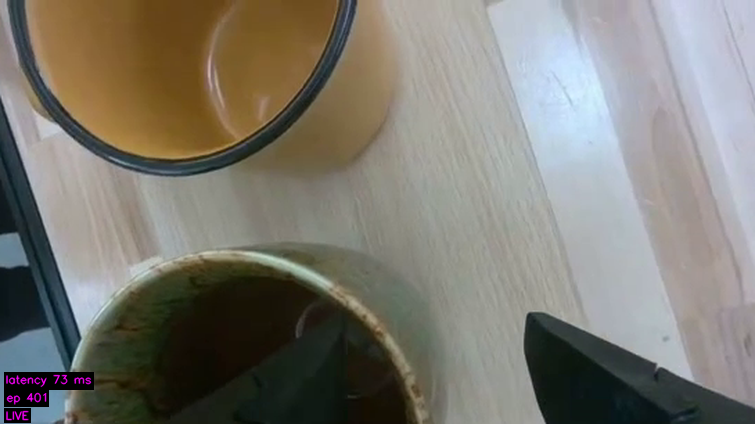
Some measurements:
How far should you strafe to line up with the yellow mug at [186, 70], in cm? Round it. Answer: 11 left
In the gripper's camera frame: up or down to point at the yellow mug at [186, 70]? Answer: up
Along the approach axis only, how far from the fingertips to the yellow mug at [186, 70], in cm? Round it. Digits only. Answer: 13
